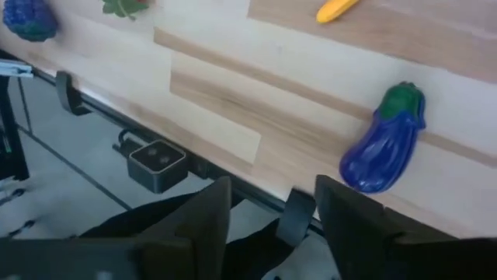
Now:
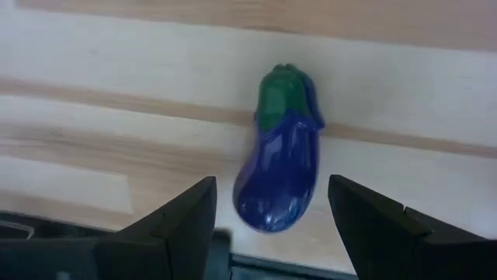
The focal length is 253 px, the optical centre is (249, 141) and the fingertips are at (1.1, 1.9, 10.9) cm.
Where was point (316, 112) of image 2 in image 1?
[421, 117]
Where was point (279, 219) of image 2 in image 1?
[369, 185]
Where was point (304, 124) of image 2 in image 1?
[412, 123]
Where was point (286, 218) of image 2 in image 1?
[373, 188]
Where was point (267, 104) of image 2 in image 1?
[388, 105]
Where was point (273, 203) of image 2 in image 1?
[369, 175]
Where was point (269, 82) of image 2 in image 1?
[394, 91]
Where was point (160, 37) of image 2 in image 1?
[325, 50]
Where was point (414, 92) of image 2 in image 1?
out of view
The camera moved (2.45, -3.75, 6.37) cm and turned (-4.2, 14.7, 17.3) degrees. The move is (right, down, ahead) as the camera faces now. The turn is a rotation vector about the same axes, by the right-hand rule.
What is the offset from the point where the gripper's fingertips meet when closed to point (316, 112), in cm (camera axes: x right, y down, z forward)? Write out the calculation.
In image 1: (421, 117)
Lens distortion: small
Without the rotation = (421, 117) rotated by (4.2, -14.7, -17.3) degrees = (326, 66)
Parallax in y = 66 - 112 = -46 px
Pixels from centre = 66 - 141 = -75 px
Depth = (focal length * move down - pixels from centre * move ahead) / parallax = (253 * (-3.75) - (-75) * 6.37) / (-46) = (-948.75 - (-477.75)) / (-46) = -471 / (-46) = 10.2 cm
Right of the camera = (x - centre x) * depth / focal length = (316 - 249) * 10.2 / 253 = 2.7 cm
Down from the camera = (y - centre y) * depth / focal length = (112 - 141) * 10.2 / 253 = -1.2 cm
Offset = (right, down, depth) - fingertips = (2.7, -1.2, 10.2) - (1.1, 1.9, 10.9) = (1.6, -3.1, -0.7) cm
Between the fingers? no
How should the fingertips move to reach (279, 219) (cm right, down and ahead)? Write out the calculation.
In image 1: (369, 185)
Lens distortion: small
Without the rotation = (369, 185) rotated by (4.2, -14.7, -17.3) degrees = (301, 138)
Parallax in y = 138 - 219 = -81 px
Pixels from centre = 138 - 141 = -3 px
Depth = (focal length * move down - pixels from centre * move ahead) / parallax = (253 * (-3.75) - (-3) * 6.37) / (-81) = (-948.75 - (-19.11)) / (-81) = -929.64 / (-81) = 11.5 cm
Right of the camera = (x - centre x) * depth / focal length = (279 - 249) * 11.5 / 253 = 1.4 cm
Down from the camera = (y - centre y) * depth / focal length = (219 - 141) * 11.5 / 253 = 3.5 cm
Offset = (right, down, depth) - fingertips = (1.4, 3.5, 11.5) - (1.1, 1.9, 10.9) = (0.3, 1.6, 0.6) cm
Between the fingers? maybe
